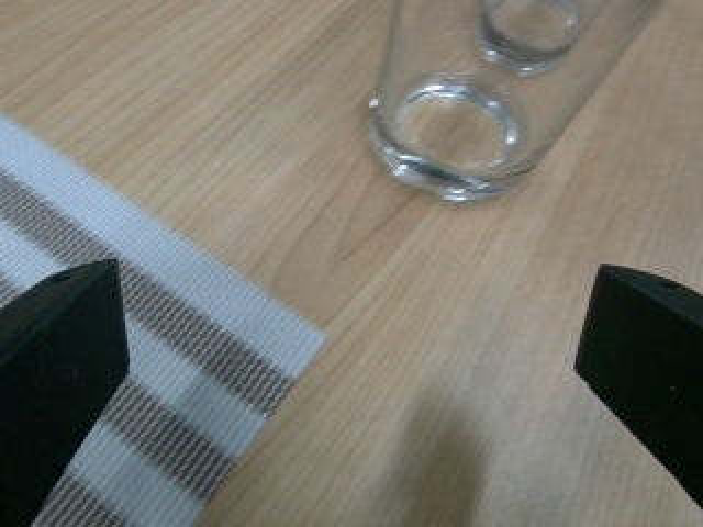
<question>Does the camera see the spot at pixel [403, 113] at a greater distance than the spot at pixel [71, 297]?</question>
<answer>Yes.</answer>
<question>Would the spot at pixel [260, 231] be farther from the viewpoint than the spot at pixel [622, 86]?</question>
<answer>No.</answer>
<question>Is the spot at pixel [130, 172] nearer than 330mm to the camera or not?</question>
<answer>Yes.</answer>
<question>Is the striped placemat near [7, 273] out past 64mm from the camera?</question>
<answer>Yes.</answer>
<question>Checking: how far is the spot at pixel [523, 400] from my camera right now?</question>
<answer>126mm.</answer>
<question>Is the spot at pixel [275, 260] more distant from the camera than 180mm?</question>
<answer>No.</answer>
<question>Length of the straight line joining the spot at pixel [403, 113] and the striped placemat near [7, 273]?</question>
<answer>122mm.</answer>
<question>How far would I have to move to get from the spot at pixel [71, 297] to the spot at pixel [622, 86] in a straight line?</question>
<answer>210mm.</answer>
